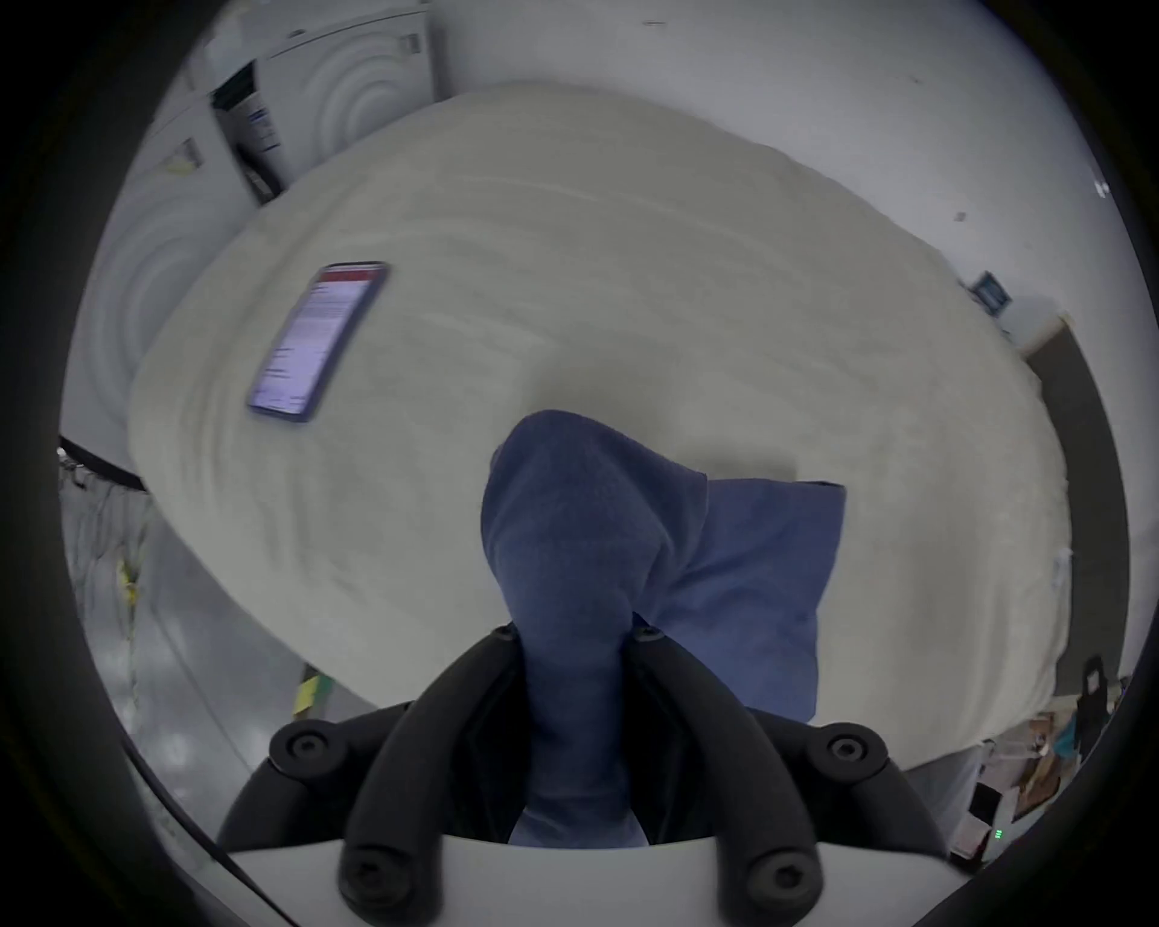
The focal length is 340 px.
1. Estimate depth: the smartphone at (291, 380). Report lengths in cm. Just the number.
21.0
